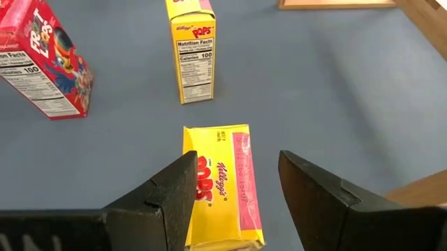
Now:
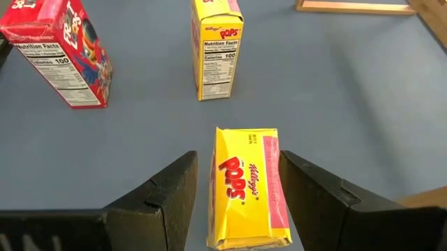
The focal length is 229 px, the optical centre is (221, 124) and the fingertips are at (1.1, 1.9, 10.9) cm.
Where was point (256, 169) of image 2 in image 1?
[225, 167]
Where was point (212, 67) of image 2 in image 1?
[190, 69]
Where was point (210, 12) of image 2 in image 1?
[180, 11]
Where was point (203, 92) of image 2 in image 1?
[184, 95]
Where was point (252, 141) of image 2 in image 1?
[221, 138]
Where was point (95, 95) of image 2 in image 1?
[72, 104]
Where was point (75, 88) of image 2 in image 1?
[50, 98]
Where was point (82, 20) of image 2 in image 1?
[54, 28]
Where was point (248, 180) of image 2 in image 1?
[216, 179]
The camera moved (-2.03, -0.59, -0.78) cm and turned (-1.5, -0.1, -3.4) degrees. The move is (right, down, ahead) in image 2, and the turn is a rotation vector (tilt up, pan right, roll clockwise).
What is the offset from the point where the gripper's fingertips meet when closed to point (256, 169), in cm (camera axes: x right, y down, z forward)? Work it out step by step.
Match in image 1: (225, 167)
Lens distortion: small
With the camera's turn undone = (225, 167) rotated by (1.5, 0.1, 3.4) degrees = (223, 161)
Parallax in x = 223 - 256 = -33 px
Pixels from centre = 223 - 221 = 2 px
Depth = (focal length × move right - pixels from centre × move ahead) / parallax = (229 × (-2.03) - 2 × (-0.78)) / (-33) = (-464.87 - (-1.56)) / (-33) = -463.31 / (-33) = 14.0 cm
Right of the camera = (x - centre x) × depth / focal length = (256 - 221) × 14.0 / 229 = 2.1 cm
Down from the camera = (y - centre y) × depth / focal length = (169 - 124) × 14.0 / 229 = 2.8 cm
Offset = (right, down, depth) - fingertips = (2.1, 2.8, 14.0) - (1.1, 1.9, 10.9) = (1.0, 0.9, 3.1) cm
Between the fingers? no
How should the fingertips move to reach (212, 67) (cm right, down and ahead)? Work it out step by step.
Match in image 1: (190, 69)
Lens distortion: small
With the camera's turn undone = (190, 69) rotated by (1.5, 0.1, 3.4) degrees = (194, 61)
Parallax in x = 194 - 212 = -18 px
Pixels from centre = 194 - 221 = -27 px
Depth = (focal length × move right - pixels from centre × move ahead) / parallax = (229 × (-2.03) - (-27) × (-0.78)) / (-18) = (-464.87 - 21.06) / (-18) = -485.93 / (-18) = 27.0 cm
Right of the camera = (x - centre x) × depth / focal length = (212 - 221) × 27.0 / 229 = -1.1 cm
Down from the camera = (y - centre y) × depth / focal length = (67 - 124) × 27.0 / 229 = -6.7 cm
Offset = (right, down, depth) - fingertips = (-1.1, -6.7, 27.0) - (1.1, 1.9, 10.9) = (-2.2, -8.6, 16.1) cm
Between the fingers? no
